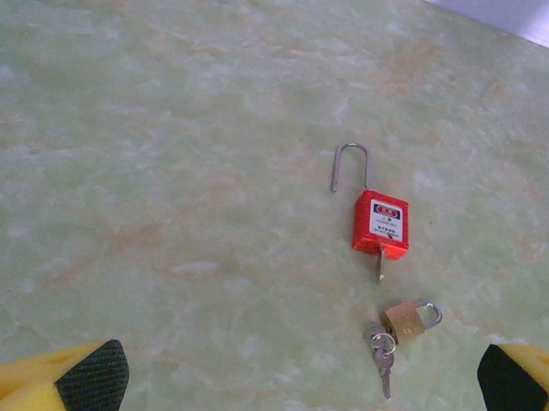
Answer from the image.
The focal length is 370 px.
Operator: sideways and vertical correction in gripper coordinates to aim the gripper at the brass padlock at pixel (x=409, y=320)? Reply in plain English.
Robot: Aligning the claw with the brass padlock at pixel (x=409, y=320) in the tool frame takes 7.4cm right and 11.3cm down.
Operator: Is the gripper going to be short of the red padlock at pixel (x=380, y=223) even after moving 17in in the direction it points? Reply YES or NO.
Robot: NO
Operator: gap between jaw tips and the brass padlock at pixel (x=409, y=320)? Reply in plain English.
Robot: The Euclidean distance from the gripper fingertips to the brass padlock at pixel (x=409, y=320) is 18.5cm.
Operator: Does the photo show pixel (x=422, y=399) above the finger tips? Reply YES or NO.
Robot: NO.
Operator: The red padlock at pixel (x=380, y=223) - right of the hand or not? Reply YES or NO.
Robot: YES
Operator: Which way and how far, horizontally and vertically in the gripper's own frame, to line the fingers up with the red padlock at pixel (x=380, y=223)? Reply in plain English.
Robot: To line the gripper up with the red padlock at pixel (x=380, y=223) in its own frame, it should move 5.7cm right and 6.2cm down.
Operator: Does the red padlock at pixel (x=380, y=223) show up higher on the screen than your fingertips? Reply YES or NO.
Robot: YES.
